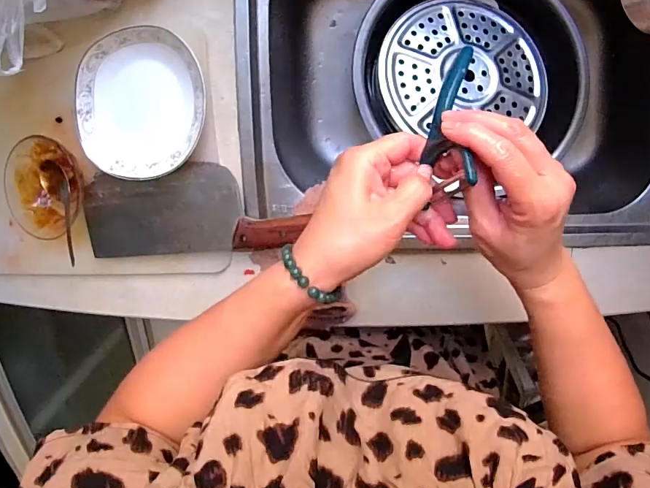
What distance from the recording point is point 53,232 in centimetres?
46.4

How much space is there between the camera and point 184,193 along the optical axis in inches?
18.52

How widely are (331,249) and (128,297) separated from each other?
0.378 meters

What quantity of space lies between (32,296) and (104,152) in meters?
0.291

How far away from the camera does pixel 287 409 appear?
0.272 m

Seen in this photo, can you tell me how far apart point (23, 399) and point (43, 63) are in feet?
2.484

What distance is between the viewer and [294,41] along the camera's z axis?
54.5 cm

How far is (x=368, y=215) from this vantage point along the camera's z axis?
283 millimetres

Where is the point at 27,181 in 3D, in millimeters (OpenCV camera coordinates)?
(-373, -73, 471)

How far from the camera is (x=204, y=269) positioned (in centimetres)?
51.5

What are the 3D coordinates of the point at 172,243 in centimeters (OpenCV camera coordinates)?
(-17.4, 0.1, 49.6)

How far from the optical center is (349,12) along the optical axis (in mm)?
573

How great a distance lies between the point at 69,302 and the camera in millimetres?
563

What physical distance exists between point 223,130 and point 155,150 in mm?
76

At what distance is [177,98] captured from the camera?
0.430 m

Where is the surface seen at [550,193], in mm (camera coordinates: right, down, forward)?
(133, -29, 242)

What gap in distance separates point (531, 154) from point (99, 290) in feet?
1.759

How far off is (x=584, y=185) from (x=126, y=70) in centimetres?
61.1
